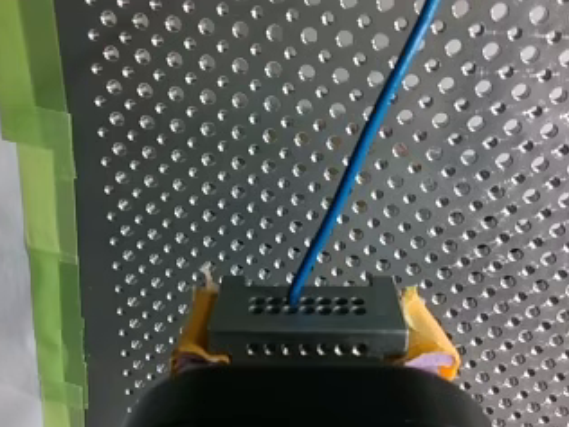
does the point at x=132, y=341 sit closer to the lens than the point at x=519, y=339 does no
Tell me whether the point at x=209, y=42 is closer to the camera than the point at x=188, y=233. yes
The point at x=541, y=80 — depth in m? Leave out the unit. 0.297
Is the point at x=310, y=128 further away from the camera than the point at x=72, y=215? no
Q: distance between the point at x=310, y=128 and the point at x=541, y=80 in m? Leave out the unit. 0.131
